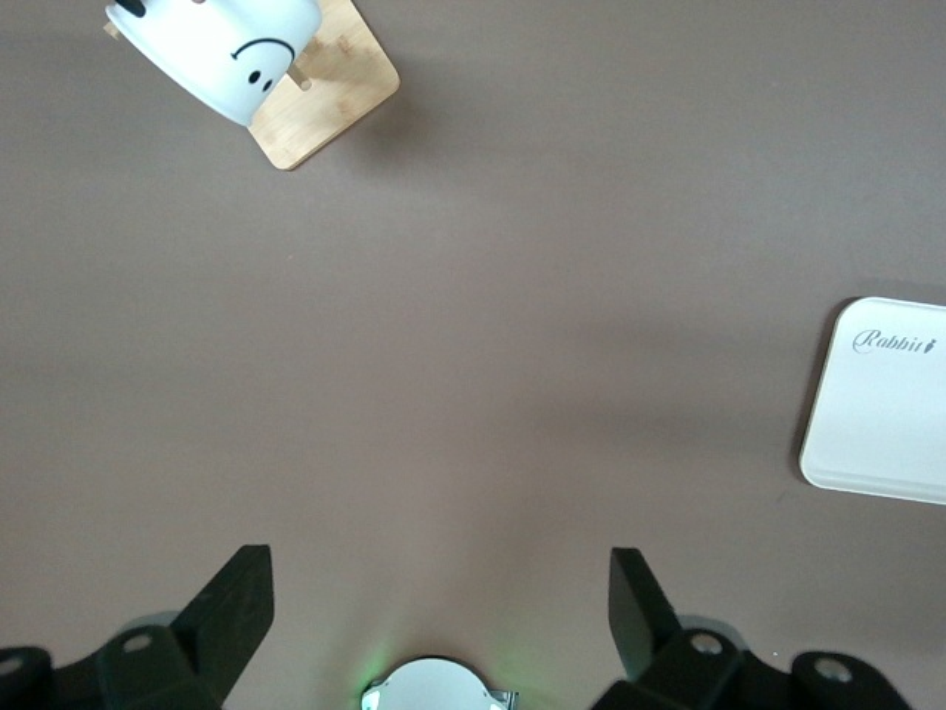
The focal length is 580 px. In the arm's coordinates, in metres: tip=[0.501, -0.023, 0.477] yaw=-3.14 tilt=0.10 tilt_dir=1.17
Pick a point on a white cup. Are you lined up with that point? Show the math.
White cup: pixel (228, 51)
Going straight down, the gripper lands at: (485, 340)
Error right in the picture ≈ -0.138 m
Error up in the picture ≈ 0.211 m
Picture right, in the arm's axes = (cos(yaw), sin(yaw)) = (cos(-3.14), sin(-3.14)) = (-1.000, -0.002)
Picture up, in the arm's axes = (-sin(yaw), cos(yaw)) = (0.002, -1.000)
Move = error right × picture right + error up × picture up = -0.138 × (-1.000, -0.002) + 0.211 × (0.002, -1.000) = (0.138, -0.211) m
New position = tip + move = (0.501, -0.023) + (0.138, -0.211) = (0.639, -0.234) m
Distance to move = √(0.138² + (-0.211)²) = 0.252 m
Lined up (within 0.02 m)? 0.252 ≥ 0.02, so no
